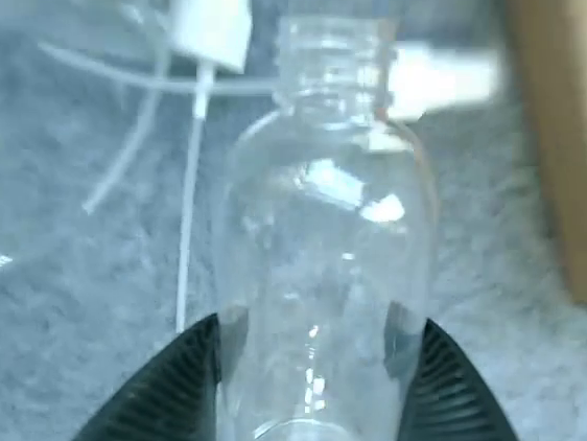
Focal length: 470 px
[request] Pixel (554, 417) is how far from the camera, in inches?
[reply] It's roughly 7.6 in from the lens.
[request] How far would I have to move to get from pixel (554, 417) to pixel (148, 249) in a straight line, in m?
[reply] About 0.178 m.
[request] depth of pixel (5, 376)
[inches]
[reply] Estimated at 7.6 in.
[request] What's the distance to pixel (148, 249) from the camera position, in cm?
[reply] I'd say 18.1 cm.
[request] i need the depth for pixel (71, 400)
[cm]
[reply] It's 19.4 cm away.
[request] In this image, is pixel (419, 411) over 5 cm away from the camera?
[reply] Yes.
